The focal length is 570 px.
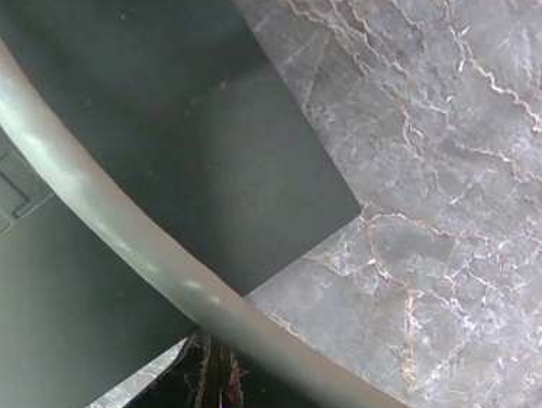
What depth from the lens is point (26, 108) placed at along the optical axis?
0.09m

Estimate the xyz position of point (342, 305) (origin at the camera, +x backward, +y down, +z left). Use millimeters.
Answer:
(-170, 30, -21)

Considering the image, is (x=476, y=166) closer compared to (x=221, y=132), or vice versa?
(x=221, y=132)

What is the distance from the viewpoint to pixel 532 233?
0.18 metres

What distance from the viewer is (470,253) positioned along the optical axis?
0.18 m

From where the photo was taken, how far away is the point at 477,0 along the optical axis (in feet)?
0.45

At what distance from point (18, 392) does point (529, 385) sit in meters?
0.19

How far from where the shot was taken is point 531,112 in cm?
15.7

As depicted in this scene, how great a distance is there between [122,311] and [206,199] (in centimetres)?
3.4

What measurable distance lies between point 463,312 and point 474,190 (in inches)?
1.86

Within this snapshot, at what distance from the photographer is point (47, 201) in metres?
0.12

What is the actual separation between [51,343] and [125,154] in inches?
1.96

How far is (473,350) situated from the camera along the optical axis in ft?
0.66

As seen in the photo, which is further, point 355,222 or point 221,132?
point 355,222

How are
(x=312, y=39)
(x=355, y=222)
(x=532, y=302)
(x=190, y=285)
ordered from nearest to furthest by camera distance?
1. (x=190, y=285)
2. (x=312, y=39)
3. (x=355, y=222)
4. (x=532, y=302)

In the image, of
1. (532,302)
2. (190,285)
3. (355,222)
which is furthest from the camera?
(532,302)

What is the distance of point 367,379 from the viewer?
0.626 ft

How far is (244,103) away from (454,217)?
73 millimetres

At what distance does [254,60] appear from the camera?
127 millimetres

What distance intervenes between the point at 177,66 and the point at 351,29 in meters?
0.04

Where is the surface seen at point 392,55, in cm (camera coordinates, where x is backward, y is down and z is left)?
(-13.5, -3.4, -2.8)

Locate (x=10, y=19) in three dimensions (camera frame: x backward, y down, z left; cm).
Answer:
(-10.6, -3.5, 5.0)
